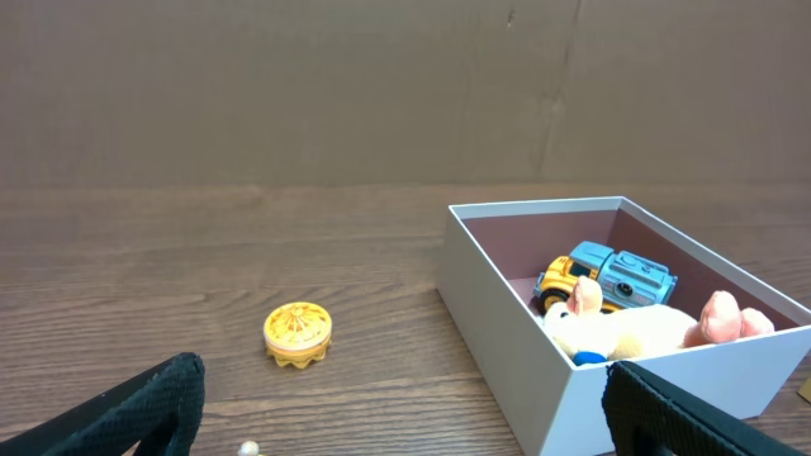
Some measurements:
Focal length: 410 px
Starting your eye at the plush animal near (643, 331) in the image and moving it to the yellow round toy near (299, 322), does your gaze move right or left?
Left

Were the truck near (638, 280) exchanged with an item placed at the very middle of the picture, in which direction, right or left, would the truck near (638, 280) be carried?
Left

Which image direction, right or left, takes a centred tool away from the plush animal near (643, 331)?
Left

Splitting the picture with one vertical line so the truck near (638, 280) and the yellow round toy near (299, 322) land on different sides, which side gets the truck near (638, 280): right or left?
Right

